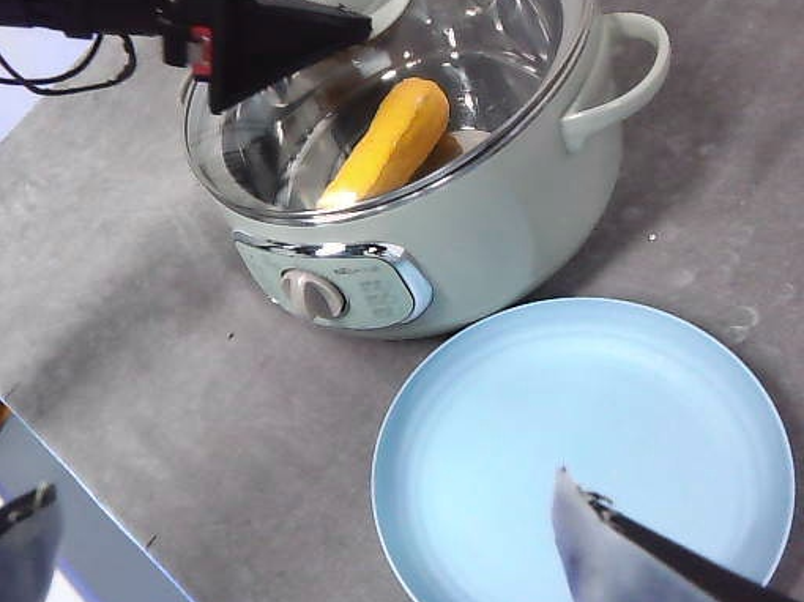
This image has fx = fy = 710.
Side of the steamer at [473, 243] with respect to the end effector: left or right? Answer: Should be right.
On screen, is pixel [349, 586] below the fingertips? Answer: Yes.
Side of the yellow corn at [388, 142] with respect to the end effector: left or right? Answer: Should be right.
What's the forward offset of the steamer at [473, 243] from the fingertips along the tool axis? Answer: About 250 millimetres.
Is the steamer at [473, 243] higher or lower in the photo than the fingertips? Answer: In the photo, the steamer at [473, 243] appears higher than the fingertips.
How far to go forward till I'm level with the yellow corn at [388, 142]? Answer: 344 millimetres more.
